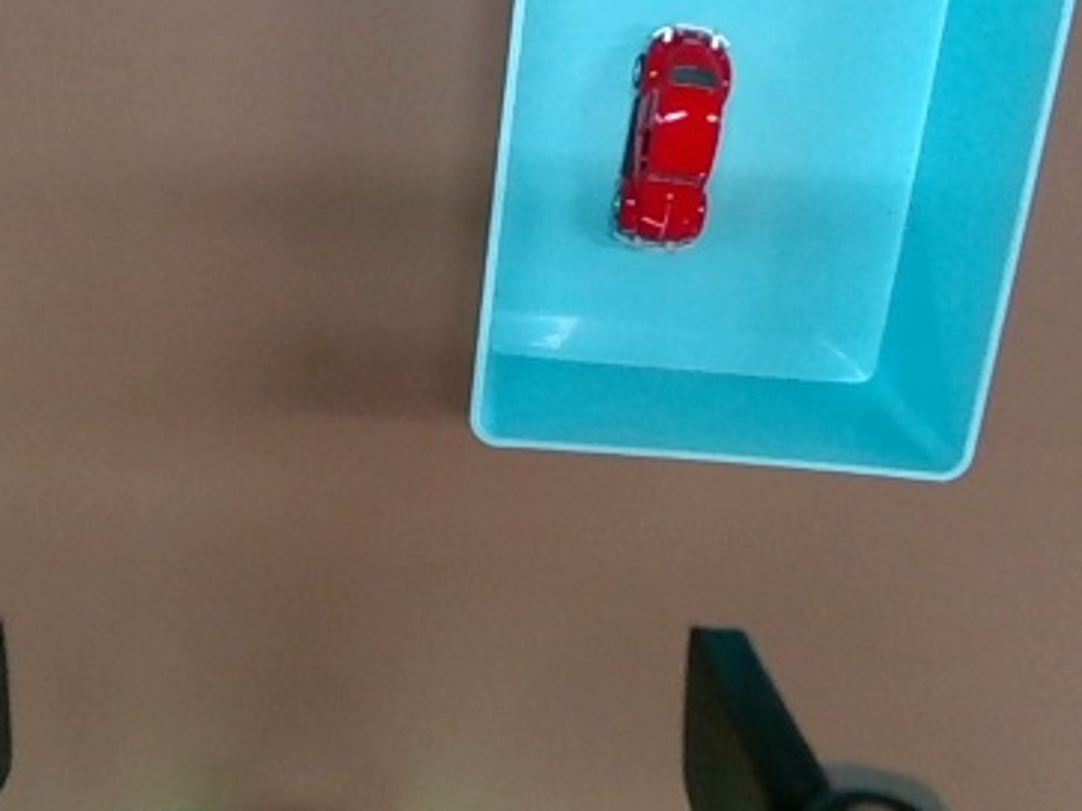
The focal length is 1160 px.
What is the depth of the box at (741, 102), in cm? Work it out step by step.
Actual span ≈ 25.3 cm
Opposite edges: (506, 77), (1045, 135)
Span in pixels = √((1045 - 506)² + (135 - 77)²) = 542 px
Distance = focal length · actual span / span in pixels = 1160 · 25.3 / 542 = 54.1 cm
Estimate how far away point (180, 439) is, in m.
0.645
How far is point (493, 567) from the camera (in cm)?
66.4
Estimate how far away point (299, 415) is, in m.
0.642
